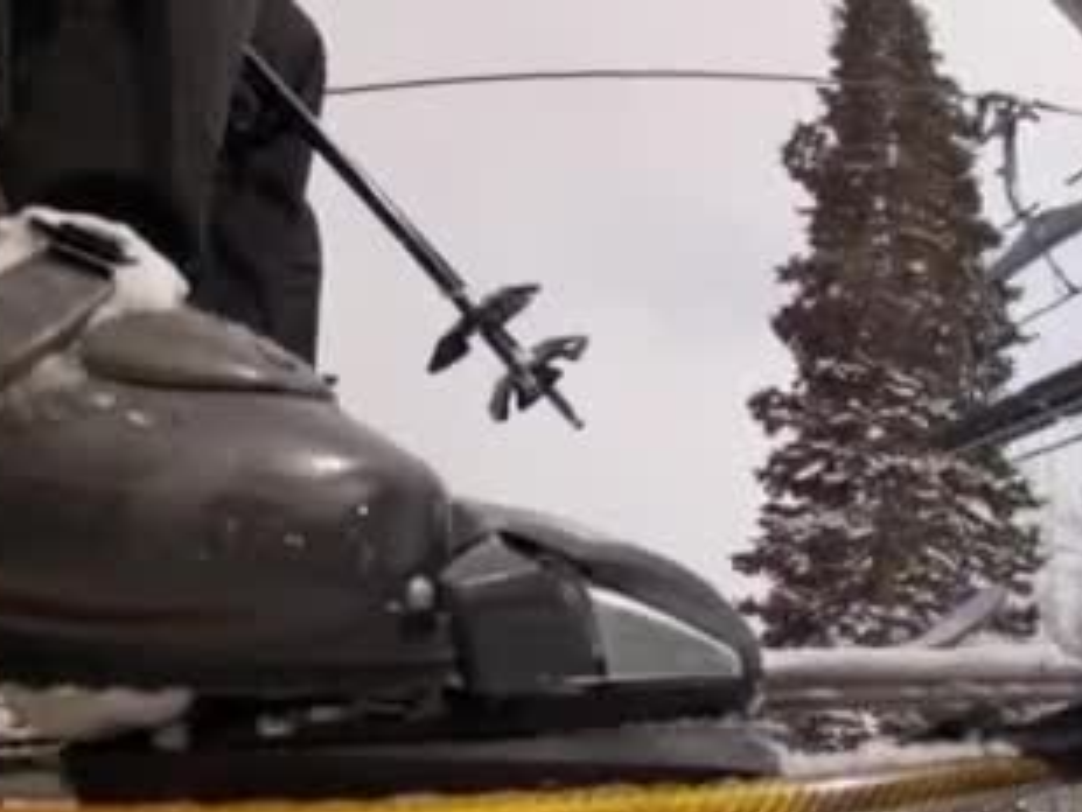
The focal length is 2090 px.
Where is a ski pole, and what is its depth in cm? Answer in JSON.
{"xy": [446, 278], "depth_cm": 130.0}
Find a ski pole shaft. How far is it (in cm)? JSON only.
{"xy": [358, 180], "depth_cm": 125.3}
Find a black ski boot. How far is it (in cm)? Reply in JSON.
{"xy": [15, 498], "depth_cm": 63.2}
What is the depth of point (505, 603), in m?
0.655
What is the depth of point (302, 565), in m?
0.636
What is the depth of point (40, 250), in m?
0.658
